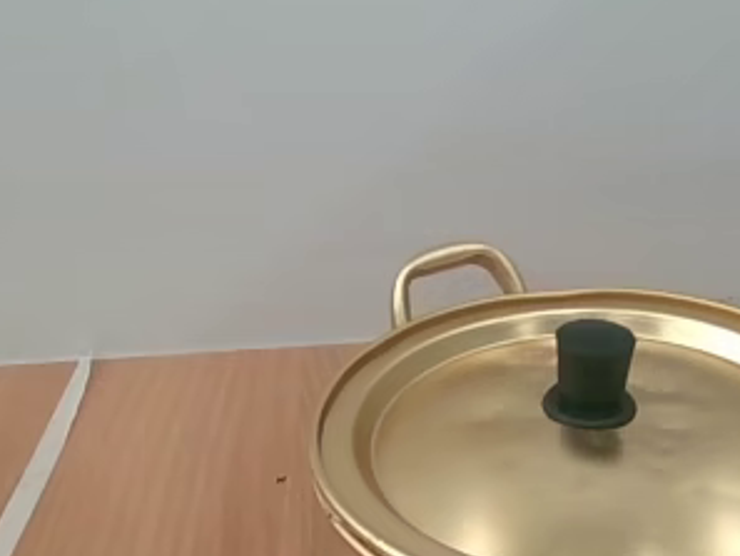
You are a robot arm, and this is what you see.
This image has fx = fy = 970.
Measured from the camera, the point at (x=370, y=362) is 12.9 in away.
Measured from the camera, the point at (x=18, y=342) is 19.7 in away.
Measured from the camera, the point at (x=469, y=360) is 12.9 in away.
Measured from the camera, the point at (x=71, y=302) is 19.3 in away.
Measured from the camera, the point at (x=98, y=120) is 17.9 in away.
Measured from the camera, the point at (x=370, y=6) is 17.0 in away.
